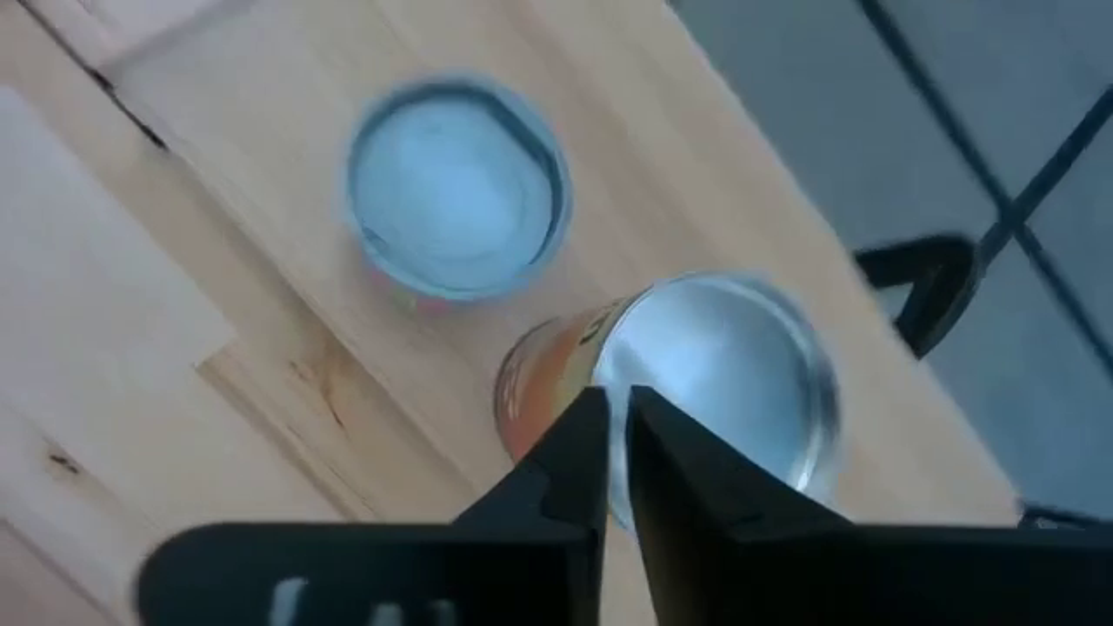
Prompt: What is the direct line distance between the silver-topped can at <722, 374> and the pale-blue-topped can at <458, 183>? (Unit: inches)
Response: around 3.4in

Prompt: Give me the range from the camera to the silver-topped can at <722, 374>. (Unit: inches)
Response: around 5.4in

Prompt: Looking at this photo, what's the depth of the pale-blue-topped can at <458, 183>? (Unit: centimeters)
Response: around 15.7cm

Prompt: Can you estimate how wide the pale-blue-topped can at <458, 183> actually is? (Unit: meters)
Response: around 0.060m

